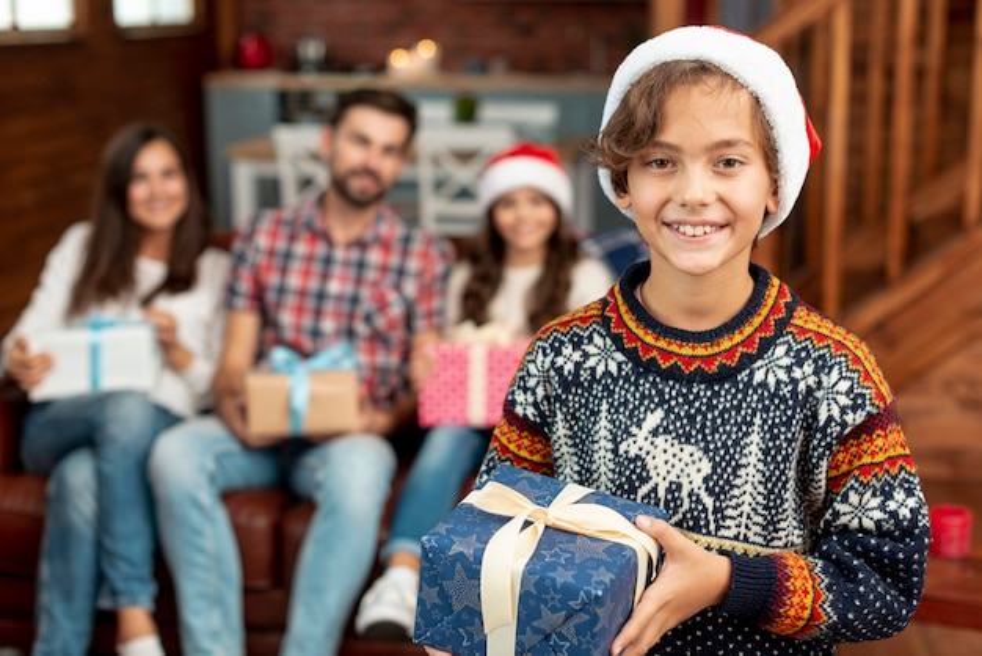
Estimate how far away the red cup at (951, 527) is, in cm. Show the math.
Edge pixels: (951, 503), (951, 559)
Real span ≈ 9.8 cm
Span in pixels = 559 - 503 = 56 px
Focal length ≈ 1310 px
Distance from the camera = focal length · real span / span in pixels = 1310 · 9.8 / 56 = 229.3 cm
